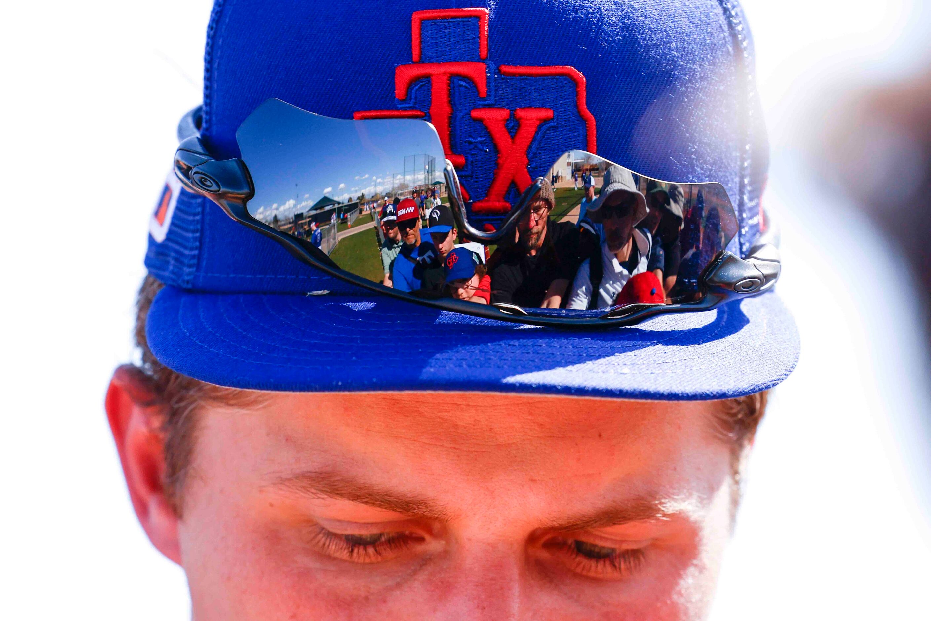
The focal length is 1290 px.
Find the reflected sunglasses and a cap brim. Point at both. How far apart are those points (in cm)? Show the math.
Reflected sunglasses: at (374, 192), depth ≈ 32.8 cm
Cap brim: at (463, 347), depth ≈ 31.8 cm
Offset in the image plane ≈ 4.5 cm
Depth offset = 32.8 - 31.8 = 1.0 cm
Straight-line distance = √(offset in the image plane² + depth offset²) = √(4.5² + 1.0²) = 4.6 cm
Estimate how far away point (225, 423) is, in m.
0.370
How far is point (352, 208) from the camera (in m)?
0.330
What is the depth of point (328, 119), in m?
0.330
